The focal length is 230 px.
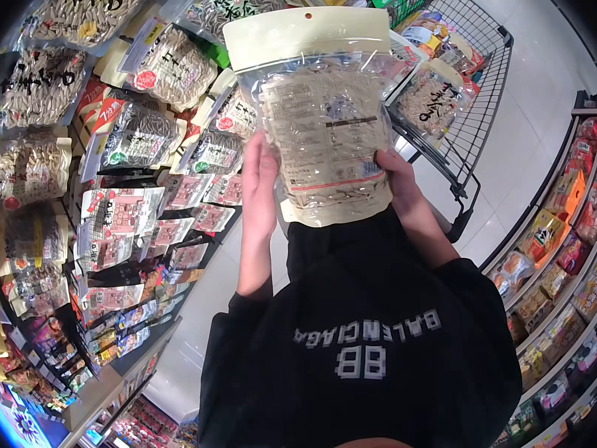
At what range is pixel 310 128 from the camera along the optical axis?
245 millimetres

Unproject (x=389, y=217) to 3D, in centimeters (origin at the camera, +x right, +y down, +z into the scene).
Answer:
(17.2, -1.4, 41.3)

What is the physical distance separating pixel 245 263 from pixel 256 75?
0.256m

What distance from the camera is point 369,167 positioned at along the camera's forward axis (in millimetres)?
274

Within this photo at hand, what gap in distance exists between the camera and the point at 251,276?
0.341 meters

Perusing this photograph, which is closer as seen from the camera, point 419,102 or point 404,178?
point 404,178

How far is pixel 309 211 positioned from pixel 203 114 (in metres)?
0.477

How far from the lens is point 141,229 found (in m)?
0.579

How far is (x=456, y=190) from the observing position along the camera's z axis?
1.401 feet

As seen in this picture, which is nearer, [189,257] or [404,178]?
[404,178]

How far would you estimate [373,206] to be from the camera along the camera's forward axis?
308mm

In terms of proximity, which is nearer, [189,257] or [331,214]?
[331,214]

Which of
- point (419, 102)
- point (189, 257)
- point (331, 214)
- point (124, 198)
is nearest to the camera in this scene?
point (331, 214)

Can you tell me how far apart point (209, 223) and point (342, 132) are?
102.1 centimetres

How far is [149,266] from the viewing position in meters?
0.990

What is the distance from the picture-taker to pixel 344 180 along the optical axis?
282 millimetres

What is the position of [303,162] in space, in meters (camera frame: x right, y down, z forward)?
(0.006, -0.075, 0.271)

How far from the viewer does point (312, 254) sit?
18.97 inches

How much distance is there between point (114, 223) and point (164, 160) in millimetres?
234

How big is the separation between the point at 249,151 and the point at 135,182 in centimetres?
46.2

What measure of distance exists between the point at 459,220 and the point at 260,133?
449mm

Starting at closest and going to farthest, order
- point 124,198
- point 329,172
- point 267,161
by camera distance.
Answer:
point 267,161
point 329,172
point 124,198

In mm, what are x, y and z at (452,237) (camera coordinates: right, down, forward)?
(331, 25, 414)
